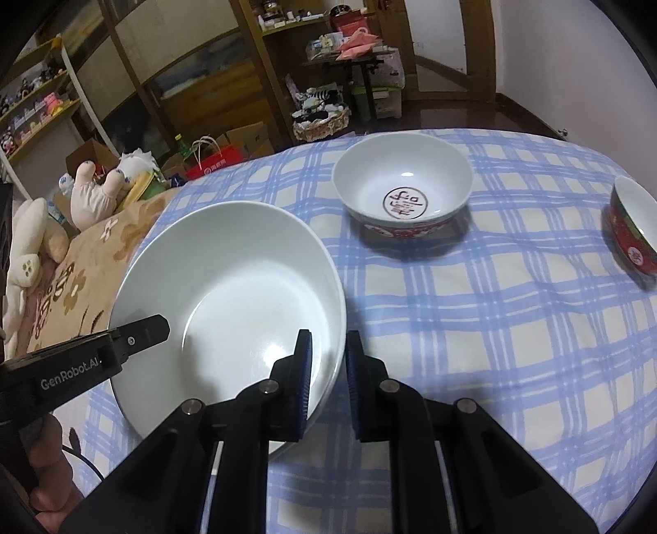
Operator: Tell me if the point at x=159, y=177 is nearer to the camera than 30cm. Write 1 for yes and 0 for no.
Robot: 0
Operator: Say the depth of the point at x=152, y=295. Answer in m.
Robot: Maybe 0.155m.
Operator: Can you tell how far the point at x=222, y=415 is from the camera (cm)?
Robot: 6.7cm.
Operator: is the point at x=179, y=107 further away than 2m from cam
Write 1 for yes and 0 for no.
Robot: 0
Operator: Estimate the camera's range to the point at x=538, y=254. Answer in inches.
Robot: Close to 5.9in.
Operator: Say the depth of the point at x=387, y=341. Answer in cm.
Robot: That's 15.2cm.
